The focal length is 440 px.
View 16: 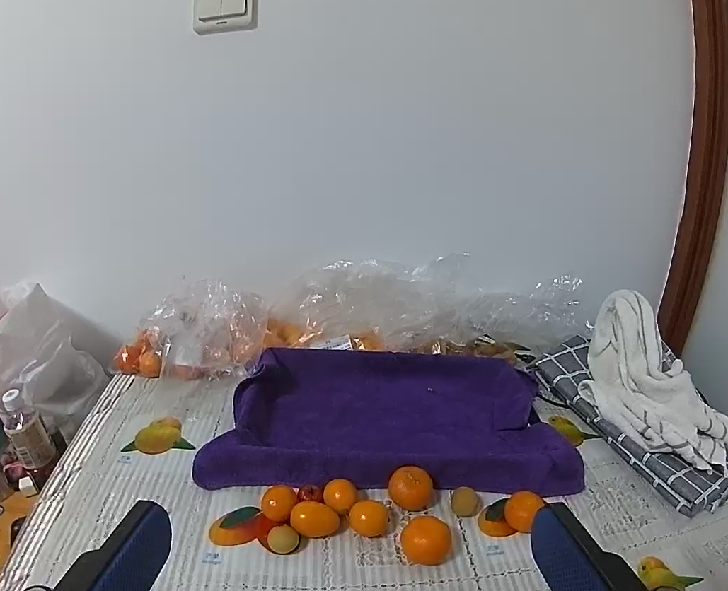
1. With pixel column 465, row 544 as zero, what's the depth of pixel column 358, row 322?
11.3 inches
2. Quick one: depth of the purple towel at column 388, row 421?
19.1 inches
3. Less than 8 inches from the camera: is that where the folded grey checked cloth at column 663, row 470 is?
No
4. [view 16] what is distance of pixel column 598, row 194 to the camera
25.2 inches
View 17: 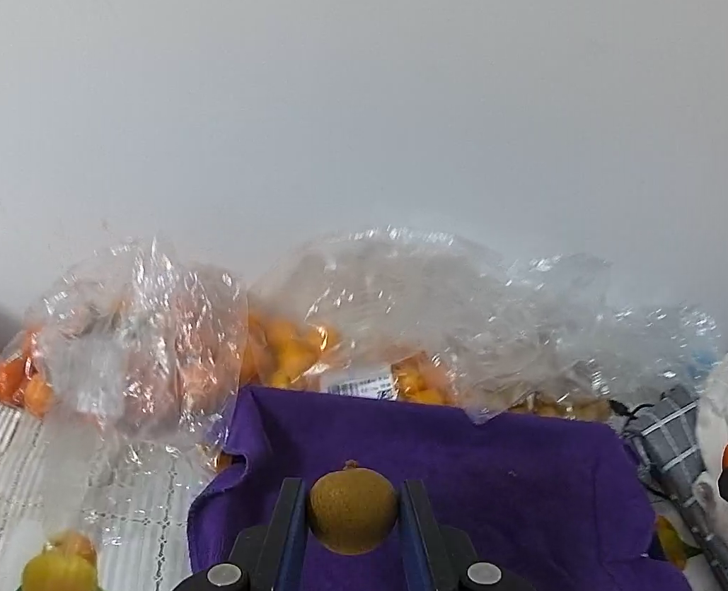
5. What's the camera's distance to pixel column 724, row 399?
13.9 inches
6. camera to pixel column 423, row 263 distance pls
13.8 inches
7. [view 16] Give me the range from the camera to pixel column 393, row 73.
22.2 inches
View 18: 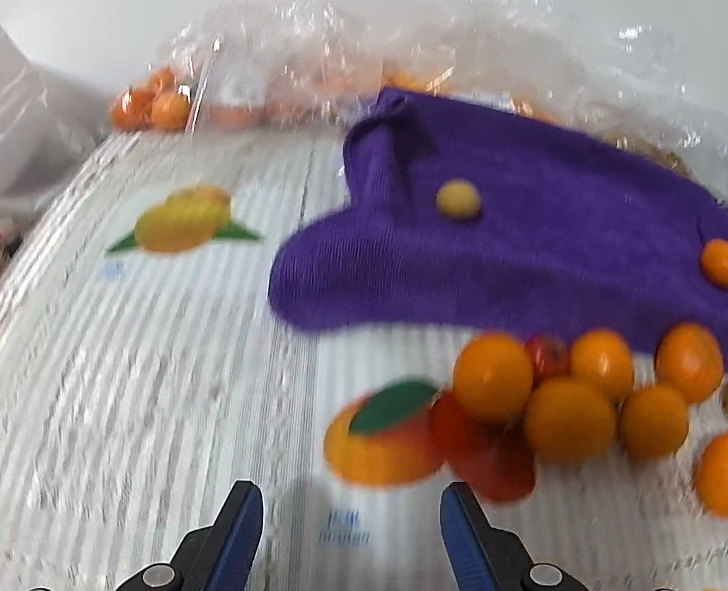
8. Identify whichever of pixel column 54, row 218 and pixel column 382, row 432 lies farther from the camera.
Pixel column 54, row 218
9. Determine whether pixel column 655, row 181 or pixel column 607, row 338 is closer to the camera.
Pixel column 607, row 338
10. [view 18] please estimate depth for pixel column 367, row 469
5.7 inches
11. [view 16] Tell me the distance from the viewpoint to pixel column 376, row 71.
22.1 inches
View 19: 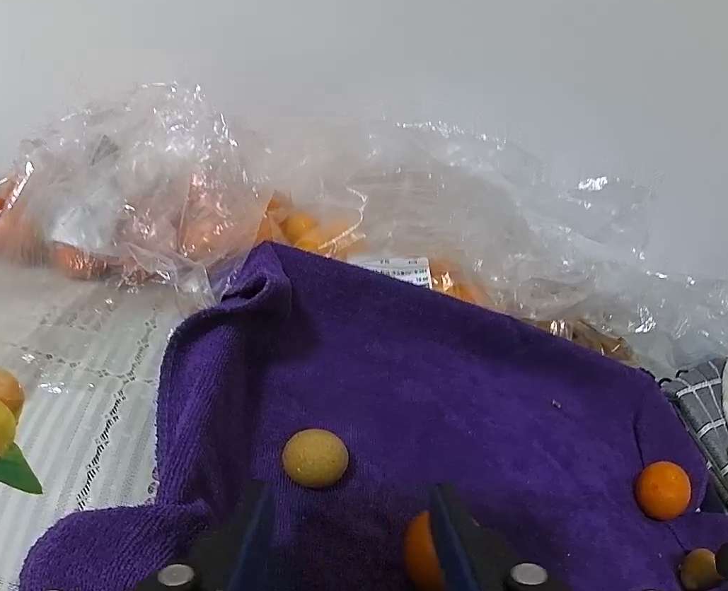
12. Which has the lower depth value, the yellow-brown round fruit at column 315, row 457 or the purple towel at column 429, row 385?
The yellow-brown round fruit
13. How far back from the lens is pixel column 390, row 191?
11.7 inches
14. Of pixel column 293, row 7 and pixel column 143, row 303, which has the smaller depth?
Pixel column 143, row 303
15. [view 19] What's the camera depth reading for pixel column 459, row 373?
10.5 inches
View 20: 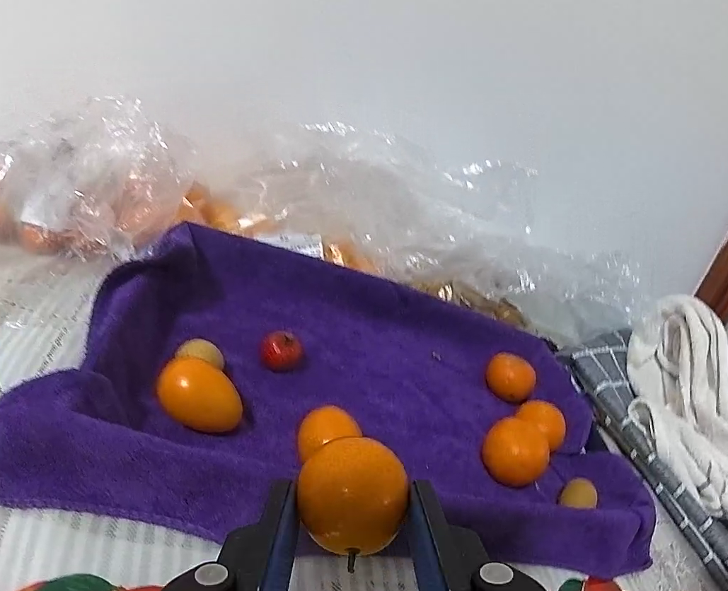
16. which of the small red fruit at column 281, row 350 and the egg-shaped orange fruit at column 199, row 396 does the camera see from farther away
The small red fruit
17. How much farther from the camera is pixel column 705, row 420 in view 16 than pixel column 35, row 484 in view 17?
7.1 inches
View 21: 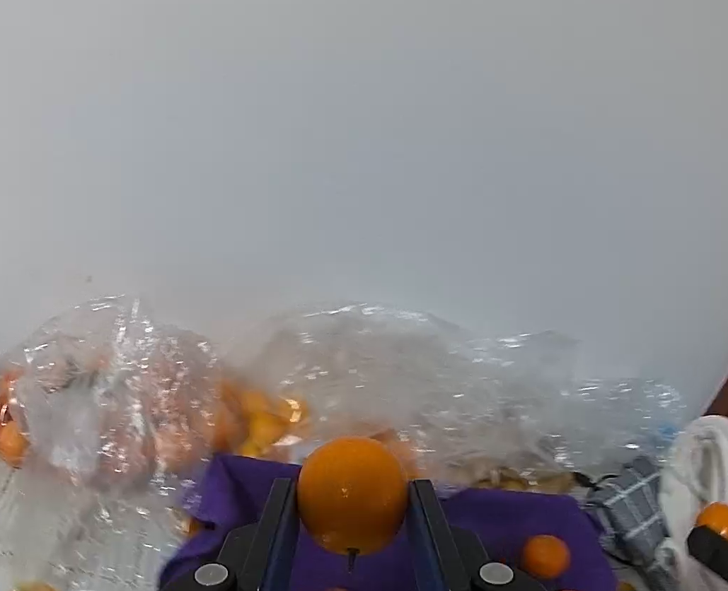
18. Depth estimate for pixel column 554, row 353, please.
13.7 inches
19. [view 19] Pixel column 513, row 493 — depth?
7.6 inches
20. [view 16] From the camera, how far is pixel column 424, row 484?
14.2 inches
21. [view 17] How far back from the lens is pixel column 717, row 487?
11.0 inches
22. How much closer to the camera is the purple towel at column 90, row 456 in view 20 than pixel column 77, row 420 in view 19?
0.8 inches
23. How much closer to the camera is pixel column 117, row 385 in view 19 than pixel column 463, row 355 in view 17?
7.1 inches
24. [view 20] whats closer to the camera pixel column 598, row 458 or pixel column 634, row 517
Pixel column 634, row 517
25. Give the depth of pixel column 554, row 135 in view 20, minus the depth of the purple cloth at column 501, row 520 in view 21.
4.1 inches
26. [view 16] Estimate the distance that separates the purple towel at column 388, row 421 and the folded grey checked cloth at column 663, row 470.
13.1 inches
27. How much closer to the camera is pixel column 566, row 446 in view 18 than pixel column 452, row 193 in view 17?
8.6 inches
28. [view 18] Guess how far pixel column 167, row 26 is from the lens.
14.4 inches
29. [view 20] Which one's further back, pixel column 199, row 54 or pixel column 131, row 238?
Pixel column 199, row 54
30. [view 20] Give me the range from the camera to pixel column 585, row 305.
16.5 inches
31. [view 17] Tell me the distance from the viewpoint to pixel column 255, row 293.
14.2 inches
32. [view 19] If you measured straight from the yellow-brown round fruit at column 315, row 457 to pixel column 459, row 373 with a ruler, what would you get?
5.5 inches
